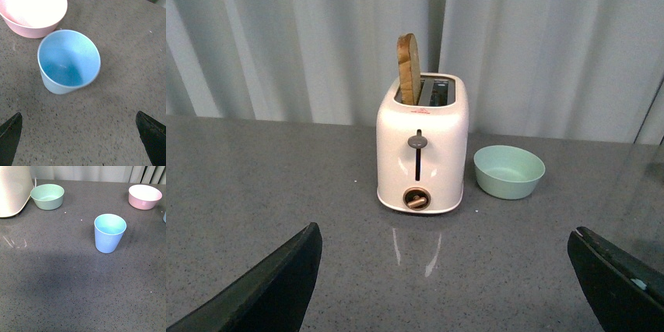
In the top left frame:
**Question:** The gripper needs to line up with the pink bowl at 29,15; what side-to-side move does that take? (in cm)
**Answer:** Left 8.0 cm.

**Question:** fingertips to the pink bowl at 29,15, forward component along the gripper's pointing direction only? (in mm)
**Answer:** About 218 mm.

